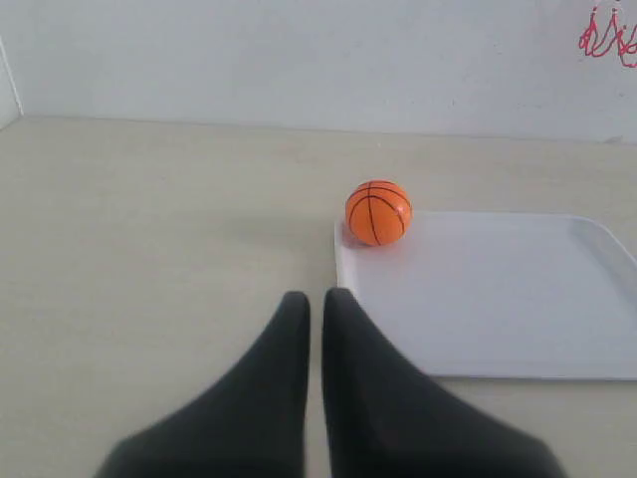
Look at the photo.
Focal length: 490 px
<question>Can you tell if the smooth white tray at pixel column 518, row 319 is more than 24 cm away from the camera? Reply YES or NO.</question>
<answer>YES</answer>
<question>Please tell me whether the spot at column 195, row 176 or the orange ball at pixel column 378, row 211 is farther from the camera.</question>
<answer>spot at column 195, row 176</answer>
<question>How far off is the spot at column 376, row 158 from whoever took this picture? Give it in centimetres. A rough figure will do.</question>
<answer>61</answer>
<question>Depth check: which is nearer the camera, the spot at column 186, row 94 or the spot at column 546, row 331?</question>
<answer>spot at column 546, row 331</answer>
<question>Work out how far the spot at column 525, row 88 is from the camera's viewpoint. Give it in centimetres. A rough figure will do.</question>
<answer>62</answer>
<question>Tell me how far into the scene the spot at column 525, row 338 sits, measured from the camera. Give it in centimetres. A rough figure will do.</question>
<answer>37</answer>
